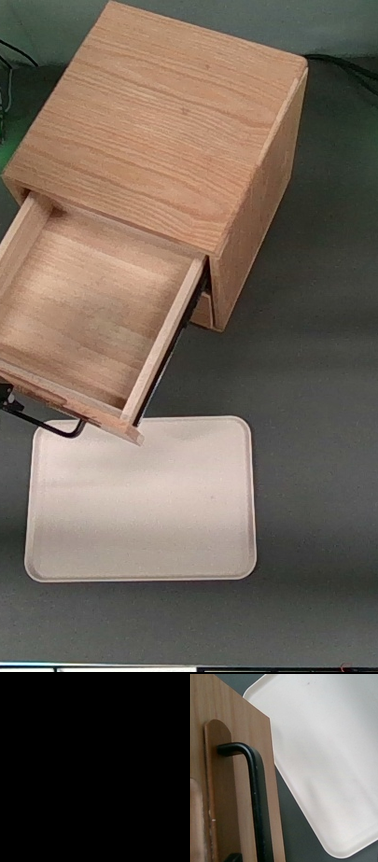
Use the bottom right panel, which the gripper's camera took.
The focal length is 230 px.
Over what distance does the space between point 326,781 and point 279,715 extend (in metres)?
0.164

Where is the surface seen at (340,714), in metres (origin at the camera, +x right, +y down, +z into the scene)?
(0.104, -0.099, 0.418)

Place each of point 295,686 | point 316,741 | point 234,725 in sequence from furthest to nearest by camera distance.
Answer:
point 295,686 > point 316,741 > point 234,725

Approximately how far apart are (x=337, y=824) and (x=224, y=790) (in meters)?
0.273

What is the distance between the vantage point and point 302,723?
1.467ft

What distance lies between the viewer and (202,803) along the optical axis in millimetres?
160

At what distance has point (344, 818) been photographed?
1.284 ft

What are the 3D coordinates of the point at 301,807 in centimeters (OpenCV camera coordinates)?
(3.3, 7.2, 42.3)

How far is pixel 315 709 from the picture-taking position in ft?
1.440

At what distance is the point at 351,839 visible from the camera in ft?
1.253

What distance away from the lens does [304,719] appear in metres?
0.446

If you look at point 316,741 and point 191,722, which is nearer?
point 191,722

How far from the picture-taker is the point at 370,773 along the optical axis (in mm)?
382

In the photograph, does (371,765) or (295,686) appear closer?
(371,765)

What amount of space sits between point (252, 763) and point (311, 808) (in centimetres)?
27.5

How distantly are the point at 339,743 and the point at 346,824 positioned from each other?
0.147 meters

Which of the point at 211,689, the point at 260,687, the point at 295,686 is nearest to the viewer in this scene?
the point at 211,689

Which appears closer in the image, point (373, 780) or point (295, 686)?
point (373, 780)

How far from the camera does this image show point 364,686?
40.5cm

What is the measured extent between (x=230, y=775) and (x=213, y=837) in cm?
4.8

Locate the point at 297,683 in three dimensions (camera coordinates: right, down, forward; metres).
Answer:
(0.029, -0.167, 0.461)

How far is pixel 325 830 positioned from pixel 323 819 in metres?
0.020

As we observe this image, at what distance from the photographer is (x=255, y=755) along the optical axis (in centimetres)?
16.8
